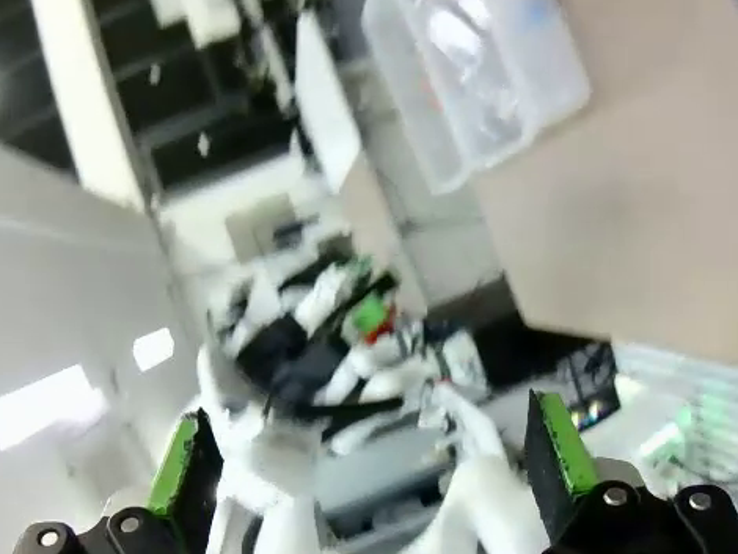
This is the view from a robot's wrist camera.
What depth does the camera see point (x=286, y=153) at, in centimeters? About 470.5 cm from the camera.
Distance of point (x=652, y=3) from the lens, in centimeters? Its depth is about 41.8 cm.
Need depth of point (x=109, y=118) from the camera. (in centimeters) Looks like 411.9 cm.
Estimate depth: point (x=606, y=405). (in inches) I'd estimate 97.4 in.
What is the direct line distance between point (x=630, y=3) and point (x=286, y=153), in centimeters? Best guess: 443.5 cm.
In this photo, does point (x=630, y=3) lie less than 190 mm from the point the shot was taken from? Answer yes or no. No
